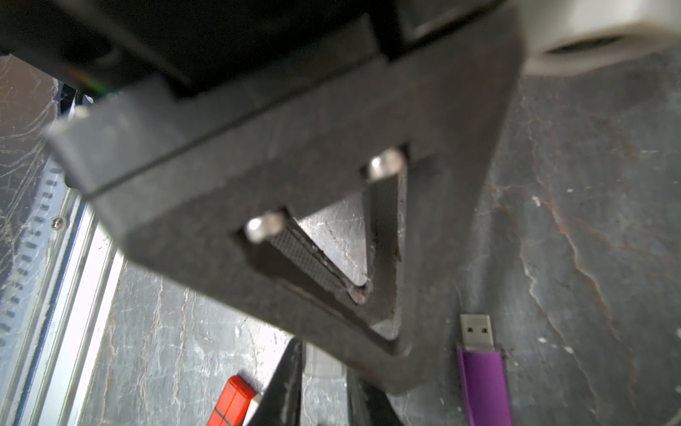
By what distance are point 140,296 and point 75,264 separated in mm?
80

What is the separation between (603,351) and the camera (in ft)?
0.335

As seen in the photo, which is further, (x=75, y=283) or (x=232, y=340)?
(x=75, y=283)

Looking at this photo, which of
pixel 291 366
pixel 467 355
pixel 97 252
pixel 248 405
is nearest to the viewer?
pixel 291 366

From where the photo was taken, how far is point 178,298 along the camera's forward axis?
166 millimetres

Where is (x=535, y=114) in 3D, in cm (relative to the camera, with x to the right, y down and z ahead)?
(10.8, -4.8, 12.4)

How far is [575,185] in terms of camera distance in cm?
11.5

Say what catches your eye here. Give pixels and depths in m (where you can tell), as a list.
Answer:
- clear cover [324, 364]
- purple usb drive [482, 384]: 0.105 m

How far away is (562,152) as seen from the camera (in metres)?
0.118

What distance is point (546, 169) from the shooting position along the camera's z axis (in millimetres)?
119

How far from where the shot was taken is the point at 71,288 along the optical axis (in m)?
0.196

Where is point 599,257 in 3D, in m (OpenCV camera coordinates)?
(0.123, 0.019, 0.108)

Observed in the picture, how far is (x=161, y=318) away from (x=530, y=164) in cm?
24.2

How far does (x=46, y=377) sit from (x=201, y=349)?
148mm

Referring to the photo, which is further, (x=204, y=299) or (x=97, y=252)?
(x=97, y=252)

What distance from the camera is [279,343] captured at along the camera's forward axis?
0.140 meters

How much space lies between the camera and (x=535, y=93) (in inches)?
4.96

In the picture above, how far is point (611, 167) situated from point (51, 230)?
394 millimetres
